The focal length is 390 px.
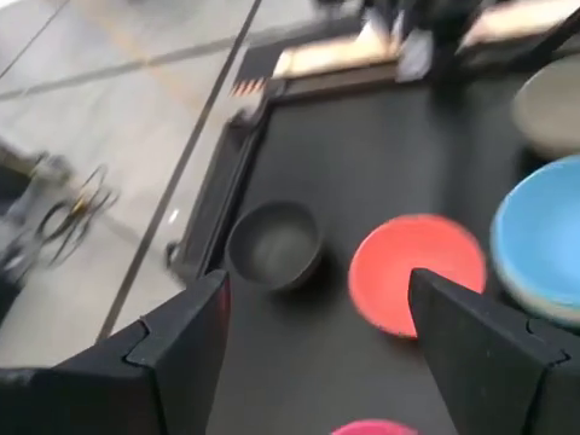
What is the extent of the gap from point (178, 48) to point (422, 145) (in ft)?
10.327

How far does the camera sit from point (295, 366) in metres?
0.526

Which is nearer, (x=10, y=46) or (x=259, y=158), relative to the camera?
(x=259, y=158)

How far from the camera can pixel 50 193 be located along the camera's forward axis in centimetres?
270.9

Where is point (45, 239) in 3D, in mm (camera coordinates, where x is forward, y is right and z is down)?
(2422, -1538, 141)

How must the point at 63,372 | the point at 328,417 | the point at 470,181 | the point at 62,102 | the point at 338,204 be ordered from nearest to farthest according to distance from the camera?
the point at 63,372 → the point at 328,417 → the point at 470,181 → the point at 338,204 → the point at 62,102

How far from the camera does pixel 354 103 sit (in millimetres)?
773

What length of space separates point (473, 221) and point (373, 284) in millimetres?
174

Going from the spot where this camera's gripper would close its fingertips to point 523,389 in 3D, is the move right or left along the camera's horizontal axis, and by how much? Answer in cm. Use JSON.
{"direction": "right", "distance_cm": 2.9}

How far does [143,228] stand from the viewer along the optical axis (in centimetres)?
213.6

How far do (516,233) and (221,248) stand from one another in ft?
1.514

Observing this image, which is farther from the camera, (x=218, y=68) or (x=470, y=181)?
(x=218, y=68)

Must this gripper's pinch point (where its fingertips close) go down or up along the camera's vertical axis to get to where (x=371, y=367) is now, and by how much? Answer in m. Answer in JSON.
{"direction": "down", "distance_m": 0.169}

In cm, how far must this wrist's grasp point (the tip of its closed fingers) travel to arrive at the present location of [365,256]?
40.9

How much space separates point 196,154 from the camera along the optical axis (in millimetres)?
2346

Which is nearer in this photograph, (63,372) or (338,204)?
(63,372)

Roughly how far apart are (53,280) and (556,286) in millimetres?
2407

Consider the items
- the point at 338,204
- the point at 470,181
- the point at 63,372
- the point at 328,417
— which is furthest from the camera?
the point at 338,204

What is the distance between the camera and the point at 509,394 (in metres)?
0.067

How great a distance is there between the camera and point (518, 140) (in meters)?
0.591

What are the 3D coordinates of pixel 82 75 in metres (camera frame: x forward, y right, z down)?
(3.712, -1.985, -1.360)

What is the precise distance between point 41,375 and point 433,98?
0.760 m

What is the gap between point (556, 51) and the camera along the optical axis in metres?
0.644

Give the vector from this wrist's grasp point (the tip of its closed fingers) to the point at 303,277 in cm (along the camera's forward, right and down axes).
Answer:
(42.1, 1.0, 6.1)

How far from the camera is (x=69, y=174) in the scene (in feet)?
9.056

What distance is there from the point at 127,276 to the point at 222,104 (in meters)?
1.241

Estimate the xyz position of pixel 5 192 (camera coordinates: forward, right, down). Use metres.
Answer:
(2.493, -1.844, -0.161)
